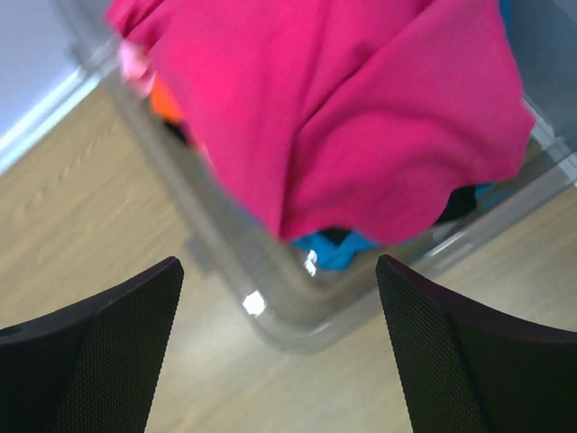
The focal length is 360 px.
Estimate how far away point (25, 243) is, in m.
0.435
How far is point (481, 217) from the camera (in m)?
0.235
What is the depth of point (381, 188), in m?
0.209
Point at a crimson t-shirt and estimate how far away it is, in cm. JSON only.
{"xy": [361, 117], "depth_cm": 18.4}
